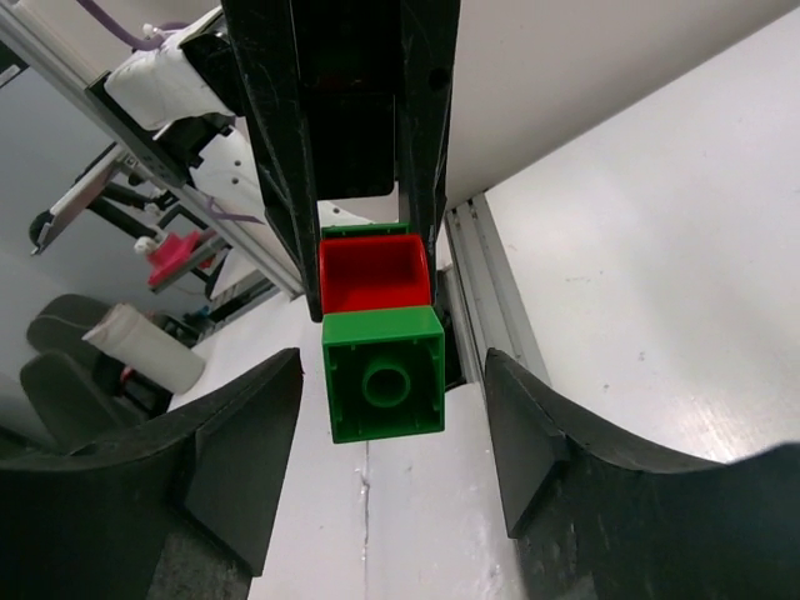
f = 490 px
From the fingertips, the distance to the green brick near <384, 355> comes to 19 millimetres.
